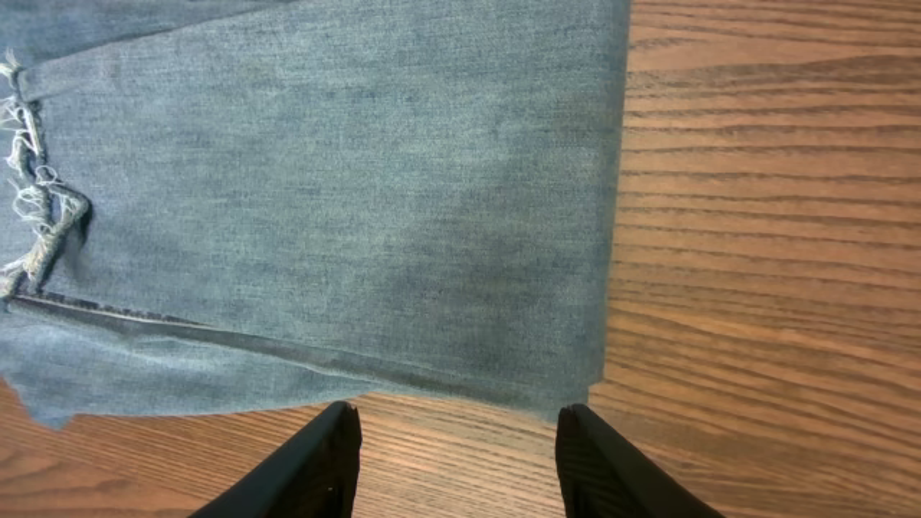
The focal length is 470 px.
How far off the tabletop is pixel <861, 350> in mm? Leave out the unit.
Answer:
0
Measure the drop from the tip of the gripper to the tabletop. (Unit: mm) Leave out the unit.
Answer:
137
